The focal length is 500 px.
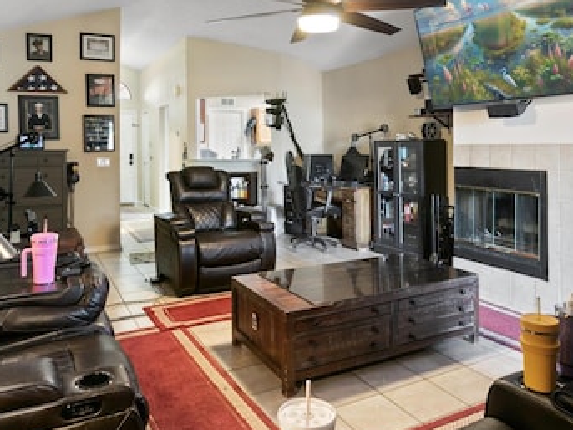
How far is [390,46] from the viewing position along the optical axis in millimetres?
6236

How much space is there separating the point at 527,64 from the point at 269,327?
2669 millimetres

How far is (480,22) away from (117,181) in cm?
461

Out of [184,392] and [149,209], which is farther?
[149,209]

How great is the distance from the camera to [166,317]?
13.0 feet

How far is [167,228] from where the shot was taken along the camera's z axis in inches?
182

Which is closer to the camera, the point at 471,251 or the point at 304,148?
the point at 471,251

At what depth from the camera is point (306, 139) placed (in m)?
7.76

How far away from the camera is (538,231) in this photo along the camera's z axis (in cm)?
396

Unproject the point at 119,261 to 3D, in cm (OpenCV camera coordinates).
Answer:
(-187, 50, 583)

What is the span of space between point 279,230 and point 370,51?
9.60 feet

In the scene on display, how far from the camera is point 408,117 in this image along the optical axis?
621 centimetres

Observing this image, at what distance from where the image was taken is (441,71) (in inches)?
171

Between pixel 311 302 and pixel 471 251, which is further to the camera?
pixel 471 251

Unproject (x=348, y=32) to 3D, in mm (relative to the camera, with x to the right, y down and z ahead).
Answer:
(776, -2290, 6104)

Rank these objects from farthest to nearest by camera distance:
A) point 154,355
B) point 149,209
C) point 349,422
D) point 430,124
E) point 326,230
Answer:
point 149,209
point 326,230
point 430,124
point 154,355
point 349,422

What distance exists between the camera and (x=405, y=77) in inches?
245

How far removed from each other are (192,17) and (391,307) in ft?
16.1

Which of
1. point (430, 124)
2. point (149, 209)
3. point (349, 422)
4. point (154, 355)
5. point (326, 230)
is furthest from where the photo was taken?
point (149, 209)

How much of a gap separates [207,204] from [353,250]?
219 cm

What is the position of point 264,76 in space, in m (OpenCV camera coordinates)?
(-0.32, -2.10, 7.42)

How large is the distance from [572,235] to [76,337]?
338 cm

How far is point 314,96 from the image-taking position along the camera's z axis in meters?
7.75
